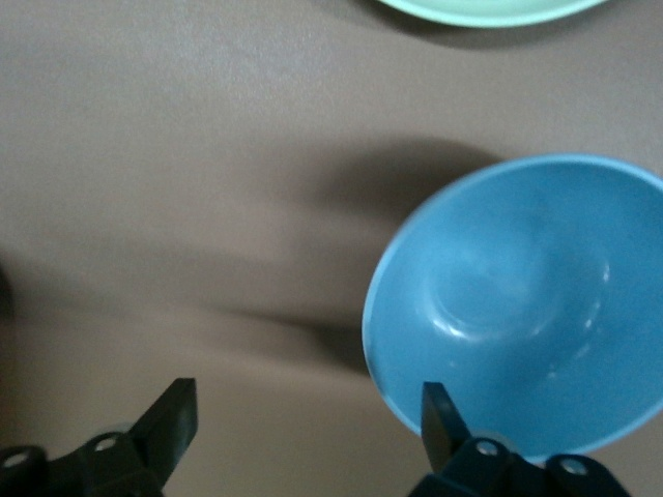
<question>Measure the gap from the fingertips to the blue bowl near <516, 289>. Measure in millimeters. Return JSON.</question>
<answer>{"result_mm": 115}</answer>
